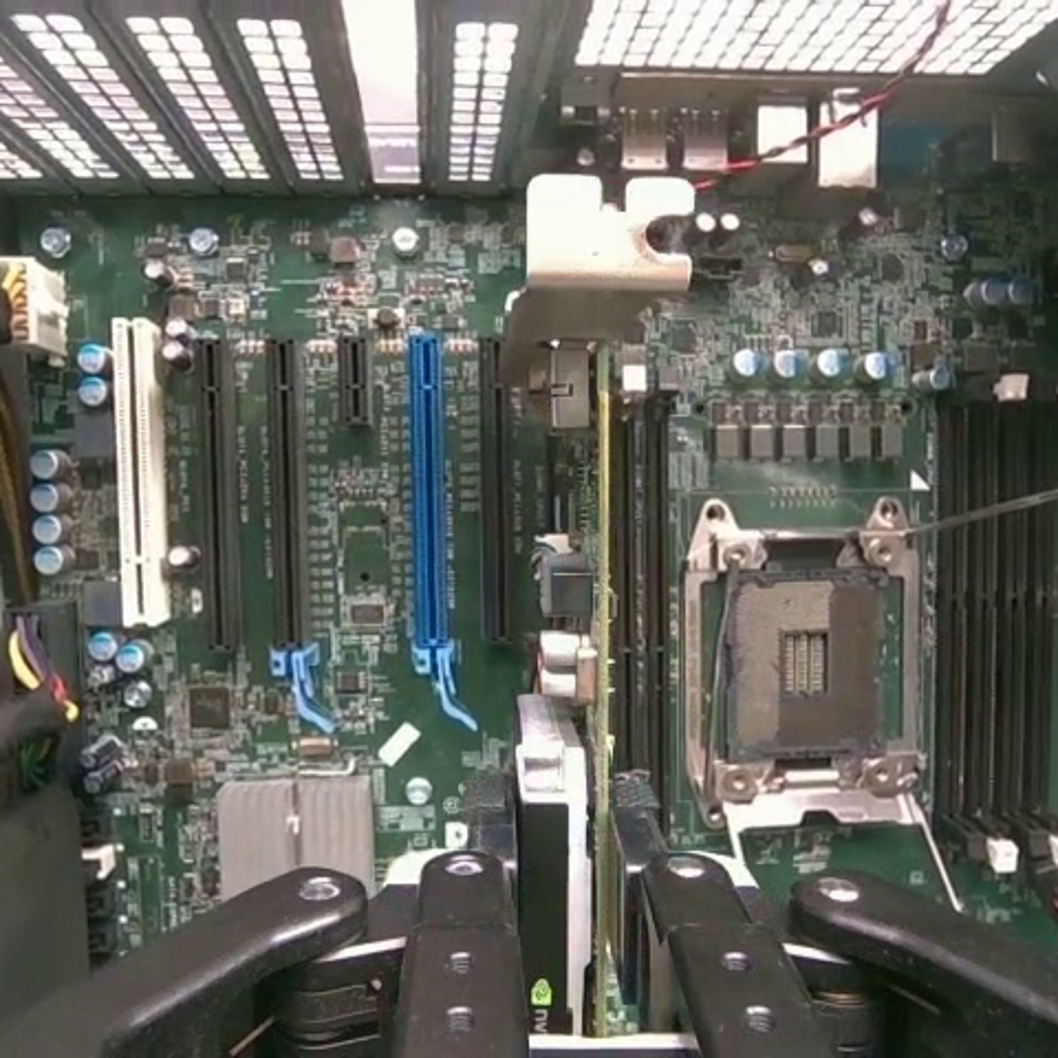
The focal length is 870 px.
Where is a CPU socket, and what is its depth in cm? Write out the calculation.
Pixel: (803, 662)
Edge pixels: (800, 532), (800, 821)
Apparent size = 821 − 532 = 289 px
Physical size ≈ 8.7 cm
Distance = focal length × physical size ÷ apparent size = 870 × 8.7 ÷ 289 = 26.2 cm
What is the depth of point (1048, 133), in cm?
25.4
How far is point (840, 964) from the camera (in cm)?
9.6
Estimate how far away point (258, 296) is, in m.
0.254
